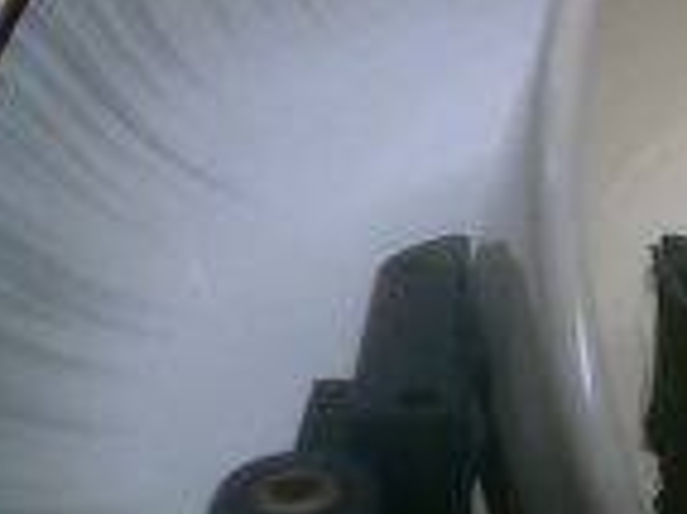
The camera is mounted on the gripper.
What is the distance between the camera and the spot at pixel [36, 343]? Answer in a sentence.
Answer: The spot at pixel [36, 343] sits about 10.6 centimeters away.
How far back from the lens is the spot at pixel [122, 300]? Answer in a sentence.
Answer: I'd say 11.7 centimeters.
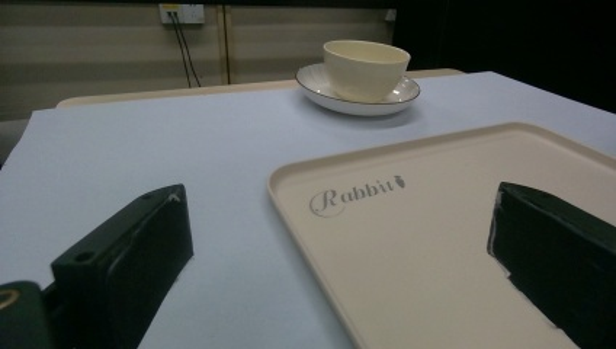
What is the distance between the camera and the spot at pixel [116, 135]? Answer in a sentence.
Answer: The spot at pixel [116, 135] sits about 35.0 centimeters away.
How far back from the lens is the spot at pixel [435, 313]? Answer in a sentence.
Answer: I'd say 19.1 centimeters.
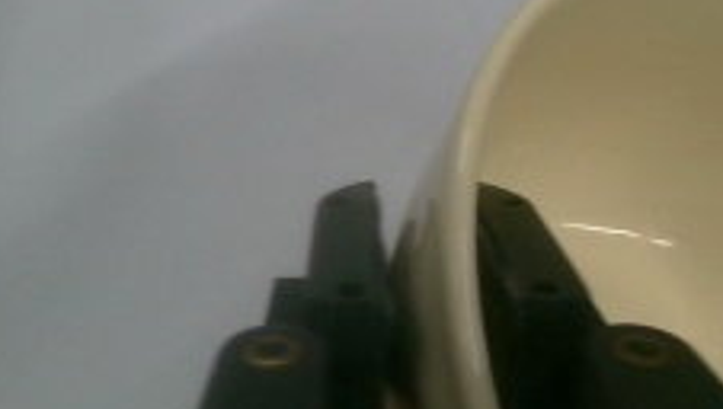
What is the distance between the camera and the spot at pixel [241, 260]? Answer in a sentence.
Answer: The spot at pixel [241, 260] sits about 13.2 centimeters away.
How far back from the lens is the spot at pixel [321, 4]? Answer in a sentence.
Answer: I'd say 16.4 centimeters.
